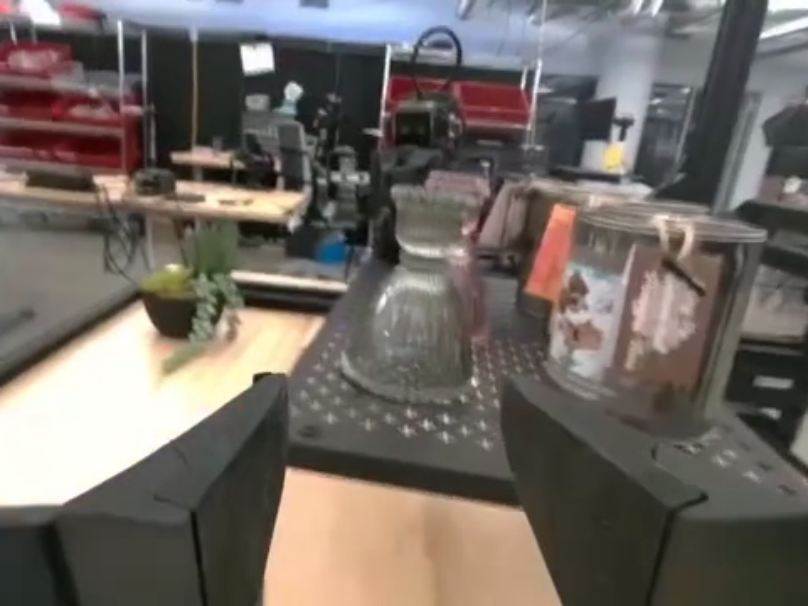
From fingertips to the olive-green holder near [423, 320], what's the distance? Measure in centimetres. 14.2
